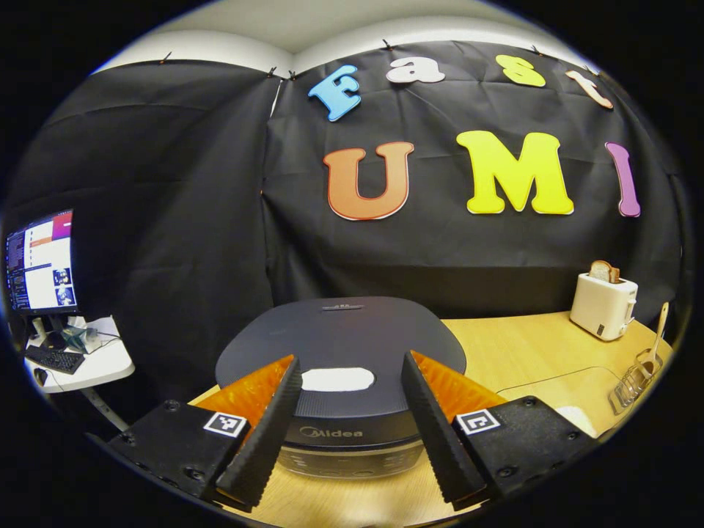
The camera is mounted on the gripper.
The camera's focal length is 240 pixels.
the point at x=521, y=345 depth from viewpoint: 0.369 metres.
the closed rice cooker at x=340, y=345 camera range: 0.177 metres.
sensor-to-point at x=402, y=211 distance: 0.608 metres.
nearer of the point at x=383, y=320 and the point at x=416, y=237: The point at x=383, y=320.
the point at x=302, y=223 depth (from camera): 0.729 metres.
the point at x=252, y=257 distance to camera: 0.771 metres.
